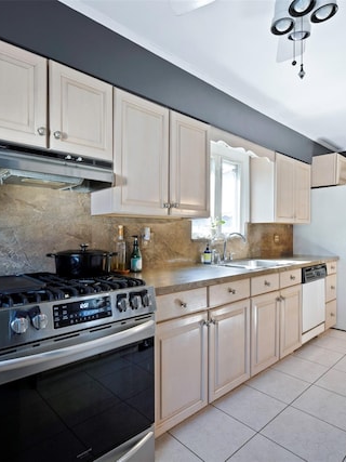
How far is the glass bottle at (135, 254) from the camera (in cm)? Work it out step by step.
Edge pixels: (136, 235), (136, 272)
True size ≈ 27.6 cm
Size in the image = 272 − 235 = 37 px
Focal length ≈ 290 px
Depth = focal length × true size ÷ size in the image = 290 × 27.6 ÷ 37 = 216.3 cm
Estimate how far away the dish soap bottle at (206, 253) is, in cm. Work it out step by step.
Edge pixels: (207, 241), (207, 264)
True size ≈ 21.5 cm
Size in the image = 264 − 241 = 23 px
Depth = focal length × true size ÷ size in the image = 290 × 21.5 ÷ 23 = 271.1 cm
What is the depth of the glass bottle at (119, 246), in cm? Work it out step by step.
Edge pixels: (118, 224), (120, 273)
True size ≈ 35.1 cm
Size in the image = √((120 − 118)² + (273 − 224)²) = 49 px
Depth = focal length × true size ÷ size in the image = 290 × 35.1 ÷ 49 = 207.7 cm
